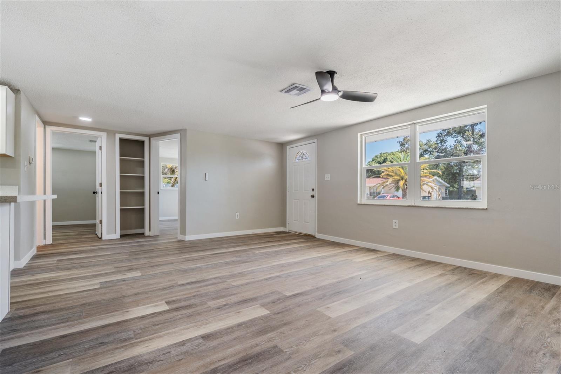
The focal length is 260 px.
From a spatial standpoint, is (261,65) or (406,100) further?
(406,100)

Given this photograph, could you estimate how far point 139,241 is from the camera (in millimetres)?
5098

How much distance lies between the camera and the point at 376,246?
4.46 metres

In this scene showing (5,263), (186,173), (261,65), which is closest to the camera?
(5,263)

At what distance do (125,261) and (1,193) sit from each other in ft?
5.69

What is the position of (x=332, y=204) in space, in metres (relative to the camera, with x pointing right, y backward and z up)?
(1.06, -5.35, -0.36)

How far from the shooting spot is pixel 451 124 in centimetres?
365

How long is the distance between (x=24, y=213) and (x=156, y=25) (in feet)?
11.0

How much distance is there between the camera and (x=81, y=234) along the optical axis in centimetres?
596

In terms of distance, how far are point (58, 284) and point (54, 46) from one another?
2.31 meters

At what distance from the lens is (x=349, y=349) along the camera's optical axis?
5.31ft

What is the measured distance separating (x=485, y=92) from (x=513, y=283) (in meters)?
2.25

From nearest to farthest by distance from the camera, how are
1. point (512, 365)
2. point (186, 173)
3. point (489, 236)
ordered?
point (512, 365) → point (489, 236) → point (186, 173)

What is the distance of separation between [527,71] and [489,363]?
2911 millimetres

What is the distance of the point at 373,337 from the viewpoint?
1747 mm

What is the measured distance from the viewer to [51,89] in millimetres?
3270

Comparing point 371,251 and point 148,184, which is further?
point 148,184

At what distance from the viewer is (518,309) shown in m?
2.17

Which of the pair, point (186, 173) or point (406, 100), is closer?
point (406, 100)

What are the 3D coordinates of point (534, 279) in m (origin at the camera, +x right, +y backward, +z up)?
(2.77, -2.85, -1.01)

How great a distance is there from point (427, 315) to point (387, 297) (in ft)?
1.28

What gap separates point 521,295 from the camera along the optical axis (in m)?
2.46

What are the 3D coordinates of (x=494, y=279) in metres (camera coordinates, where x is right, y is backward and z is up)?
(2.40, -2.92, -1.03)
